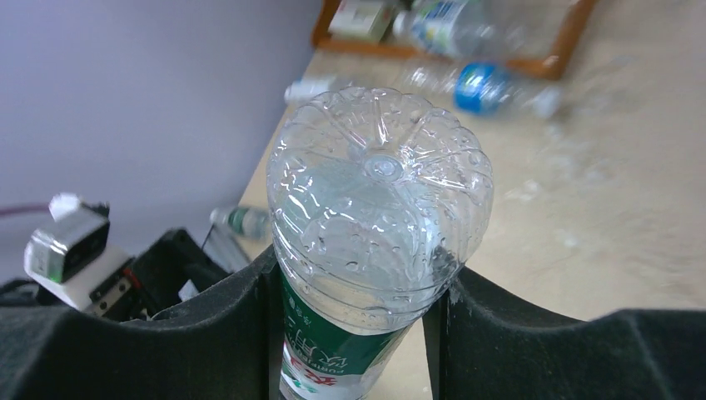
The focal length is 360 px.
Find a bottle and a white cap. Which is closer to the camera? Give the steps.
Bottle: at (246, 220), depth ≈ 70.0 cm
White cap: at (548, 100), depth ≈ 40.6 cm
Depths: 40.6 < 70.0
Closer to the camera: white cap
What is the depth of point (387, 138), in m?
0.097
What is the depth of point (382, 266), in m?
0.086
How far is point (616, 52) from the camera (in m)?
0.409
